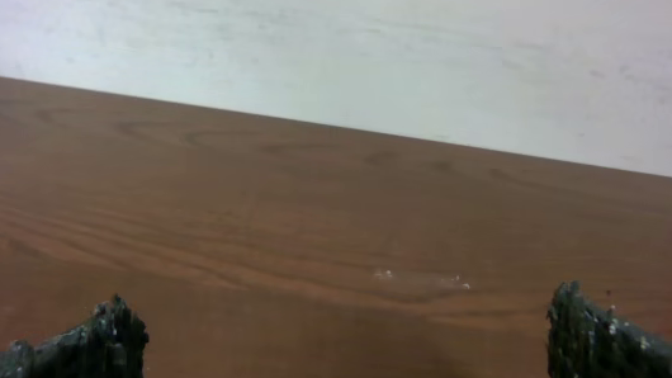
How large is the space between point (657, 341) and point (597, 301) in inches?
13.75

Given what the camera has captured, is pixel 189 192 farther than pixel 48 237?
Yes

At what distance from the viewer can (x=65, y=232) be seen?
360 mm

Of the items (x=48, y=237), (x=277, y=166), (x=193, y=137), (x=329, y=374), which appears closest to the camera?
(x=329, y=374)

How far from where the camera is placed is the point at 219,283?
330 mm

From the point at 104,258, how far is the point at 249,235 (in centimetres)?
12.1

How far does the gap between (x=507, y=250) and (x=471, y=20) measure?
30.5 centimetres

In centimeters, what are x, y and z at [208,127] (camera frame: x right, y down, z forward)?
(-17.7, -8.5, 57.3)

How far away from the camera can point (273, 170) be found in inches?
19.39

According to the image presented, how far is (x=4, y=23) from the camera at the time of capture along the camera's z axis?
594 mm

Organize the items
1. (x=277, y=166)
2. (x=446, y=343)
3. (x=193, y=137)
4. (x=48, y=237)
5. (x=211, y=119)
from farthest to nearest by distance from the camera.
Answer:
(x=211, y=119) → (x=193, y=137) → (x=277, y=166) → (x=48, y=237) → (x=446, y=343)

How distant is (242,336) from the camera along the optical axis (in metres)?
0.290

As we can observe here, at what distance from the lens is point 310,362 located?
0.279 meters

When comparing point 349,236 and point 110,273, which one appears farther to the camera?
point 349,236

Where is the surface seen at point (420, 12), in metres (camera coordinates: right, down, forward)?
(0.109, -0.229, 0.533)

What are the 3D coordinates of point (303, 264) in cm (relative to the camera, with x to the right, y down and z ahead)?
(-2.8, 6.6, 36.0)

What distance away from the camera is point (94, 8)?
57.0 cm

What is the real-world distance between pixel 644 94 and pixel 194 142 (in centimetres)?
60.8

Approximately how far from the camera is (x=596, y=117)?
0.580m

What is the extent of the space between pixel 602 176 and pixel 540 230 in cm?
21.4

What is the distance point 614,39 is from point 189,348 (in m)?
0.601

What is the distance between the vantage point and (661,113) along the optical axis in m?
0.568

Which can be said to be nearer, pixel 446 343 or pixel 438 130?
pixel 446 343
